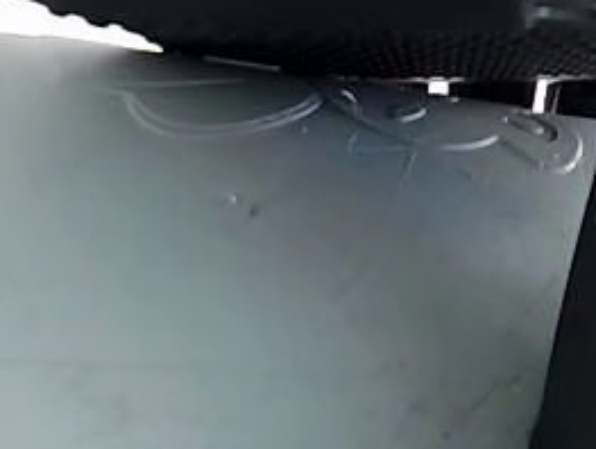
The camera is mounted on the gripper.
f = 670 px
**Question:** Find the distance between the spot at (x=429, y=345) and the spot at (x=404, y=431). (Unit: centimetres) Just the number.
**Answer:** 1.0

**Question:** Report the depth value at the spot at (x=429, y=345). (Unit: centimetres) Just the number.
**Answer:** 7.1

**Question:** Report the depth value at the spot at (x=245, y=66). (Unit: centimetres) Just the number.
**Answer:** 8.2

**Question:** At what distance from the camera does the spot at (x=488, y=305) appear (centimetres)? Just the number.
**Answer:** 7.2

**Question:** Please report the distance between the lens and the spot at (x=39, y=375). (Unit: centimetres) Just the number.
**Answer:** 6.9

